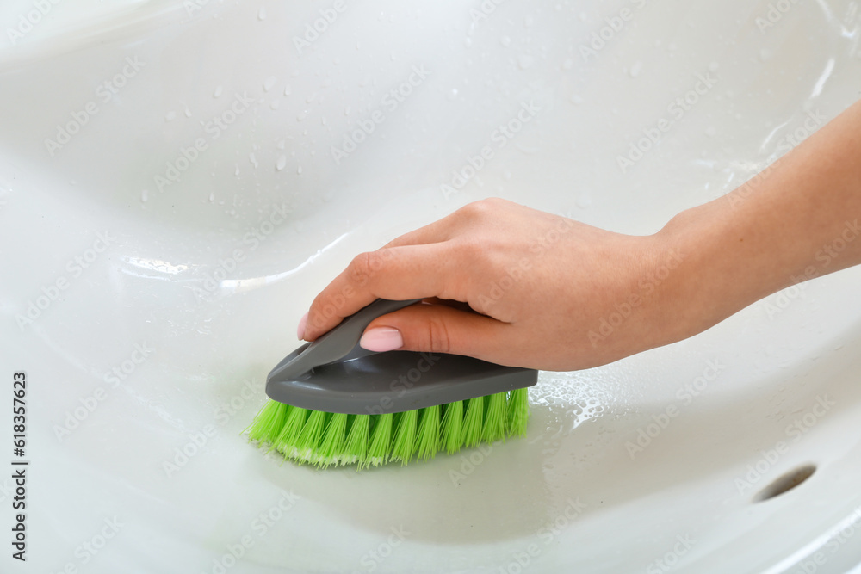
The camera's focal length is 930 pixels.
- Could you estimate how far the scrub brush at column 386, row 400 is from the camera (cm)? Round it. Leave out the unit.
= 45
- Could you estimate how far the surface at column 133, row 468 is from the camera (cm)? Round it. Leave out the unit.
= 43
- Could you estimate how far the surface at column 494, row 314 is from the camera (cm)? Round it. Leave out the unit.
= 41
- Could you estimate how far the surface at column 557, row 301 is from the camera (cm)? Round it. Leave out the unit.
= 40
- Could you estimate how far the surface at column 294, row 468 is from the camera (cm)? Round it. Leave out the unit.
= 46
- Estimate the real-world distance between the scrub brush at column 386, row 400 and the surface at column 133, row 468. Answer in cm. Round it. Leave out the unit.
= 12
